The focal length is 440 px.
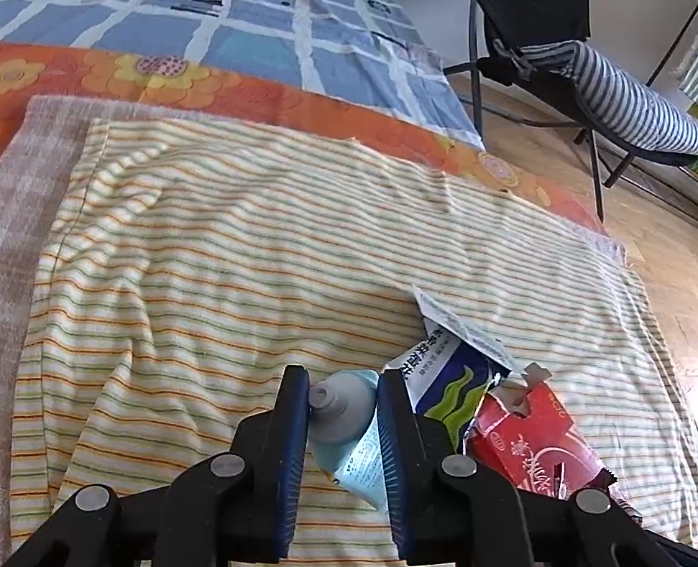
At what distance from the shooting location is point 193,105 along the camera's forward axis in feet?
1.170

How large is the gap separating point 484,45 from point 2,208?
125.7cm

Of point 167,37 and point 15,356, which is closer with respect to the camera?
point 15,356

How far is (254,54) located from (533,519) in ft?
1.912

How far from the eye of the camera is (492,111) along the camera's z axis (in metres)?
1.525

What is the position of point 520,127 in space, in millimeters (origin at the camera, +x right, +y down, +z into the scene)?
(663, -594, 1539)

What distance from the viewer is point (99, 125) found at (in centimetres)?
27.2

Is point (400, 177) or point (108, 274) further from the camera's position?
point (400, 177)

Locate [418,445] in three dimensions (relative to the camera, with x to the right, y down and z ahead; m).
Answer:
(0.015, 0.034, 0.088)

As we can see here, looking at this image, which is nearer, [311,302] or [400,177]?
[311,302]

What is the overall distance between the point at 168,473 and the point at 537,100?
1.973 metres

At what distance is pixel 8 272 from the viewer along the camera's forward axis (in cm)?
19.1

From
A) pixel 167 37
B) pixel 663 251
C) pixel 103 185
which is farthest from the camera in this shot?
pixel 663 251

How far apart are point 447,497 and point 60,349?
189mm

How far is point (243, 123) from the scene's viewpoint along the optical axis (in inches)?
12.87

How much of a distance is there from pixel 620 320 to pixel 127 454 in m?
0.441

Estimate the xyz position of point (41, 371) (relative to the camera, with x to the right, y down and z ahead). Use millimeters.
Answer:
(-144, 43, 169)

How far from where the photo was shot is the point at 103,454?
0.161 meters

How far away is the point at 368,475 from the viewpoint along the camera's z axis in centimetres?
12.6

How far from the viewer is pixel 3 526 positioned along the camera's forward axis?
0.403ft

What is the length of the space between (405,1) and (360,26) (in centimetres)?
91.3

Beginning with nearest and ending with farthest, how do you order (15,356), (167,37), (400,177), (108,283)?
(15,356) < (108,283) < (400,177) < (167,37)

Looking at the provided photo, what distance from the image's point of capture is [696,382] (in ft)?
3.173
